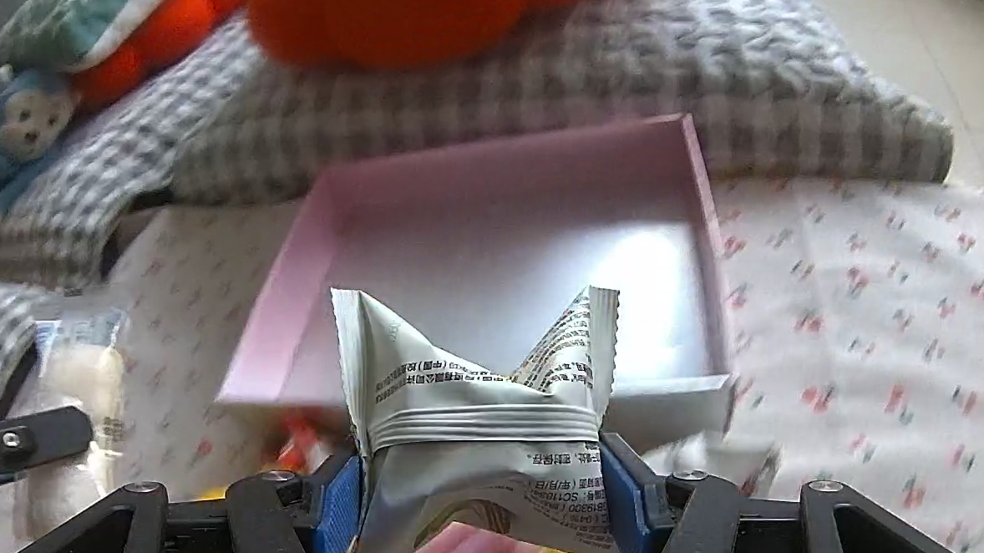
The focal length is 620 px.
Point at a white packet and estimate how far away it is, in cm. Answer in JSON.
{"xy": [462, 442], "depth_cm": 11.4}
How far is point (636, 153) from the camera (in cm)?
37.8
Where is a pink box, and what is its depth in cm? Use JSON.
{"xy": [475, 238], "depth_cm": 39.9}
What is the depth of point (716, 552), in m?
0.071
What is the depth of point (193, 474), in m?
0.334
